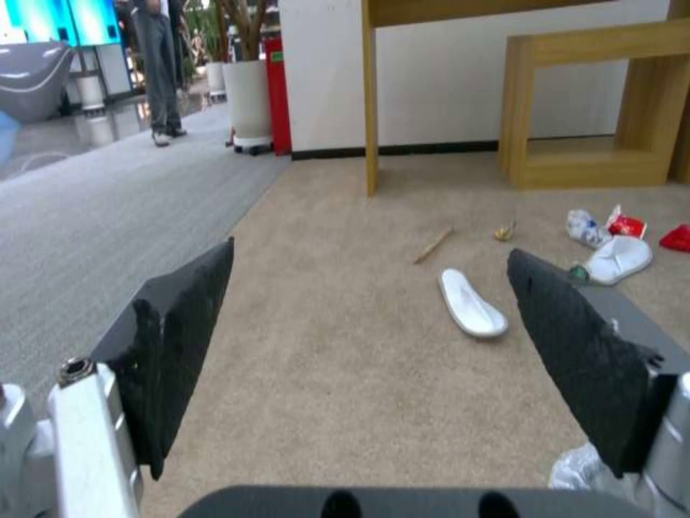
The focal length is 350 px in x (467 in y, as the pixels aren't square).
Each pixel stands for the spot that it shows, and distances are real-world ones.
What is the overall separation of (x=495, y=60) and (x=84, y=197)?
8.010 feet

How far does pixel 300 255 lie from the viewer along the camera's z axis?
1218mm

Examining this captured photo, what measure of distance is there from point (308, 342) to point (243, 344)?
16.7cm

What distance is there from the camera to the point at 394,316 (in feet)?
2.975

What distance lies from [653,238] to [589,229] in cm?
21.1

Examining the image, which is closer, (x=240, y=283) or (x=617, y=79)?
(x=240, y=283)

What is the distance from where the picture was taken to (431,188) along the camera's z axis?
5.333ft

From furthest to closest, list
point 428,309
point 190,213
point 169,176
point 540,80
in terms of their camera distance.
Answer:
point 169,176, point 540,80, point 190,213, point 428,309

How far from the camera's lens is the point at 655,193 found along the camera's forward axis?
1.377m

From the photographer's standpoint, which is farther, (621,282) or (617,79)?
(617,79)

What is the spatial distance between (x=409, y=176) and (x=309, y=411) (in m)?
1.282

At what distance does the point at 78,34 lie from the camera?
5997mm

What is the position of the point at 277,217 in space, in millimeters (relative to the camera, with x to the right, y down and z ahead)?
(-305, -142, 1515)

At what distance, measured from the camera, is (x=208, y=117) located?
4147 millimetres

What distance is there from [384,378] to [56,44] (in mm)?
7337

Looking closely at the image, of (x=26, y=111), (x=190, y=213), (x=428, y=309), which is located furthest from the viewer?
(x=26, y=111)

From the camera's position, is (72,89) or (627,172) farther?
(72,89)

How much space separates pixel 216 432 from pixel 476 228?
3.244ft

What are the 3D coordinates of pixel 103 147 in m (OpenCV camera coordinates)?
(-2.328, -0.818, 3.290)

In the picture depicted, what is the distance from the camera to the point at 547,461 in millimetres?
576

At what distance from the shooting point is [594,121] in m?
1.911

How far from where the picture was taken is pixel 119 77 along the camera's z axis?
6.289 meters

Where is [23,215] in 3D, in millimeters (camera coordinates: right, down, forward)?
(-1771, -188, 1875)
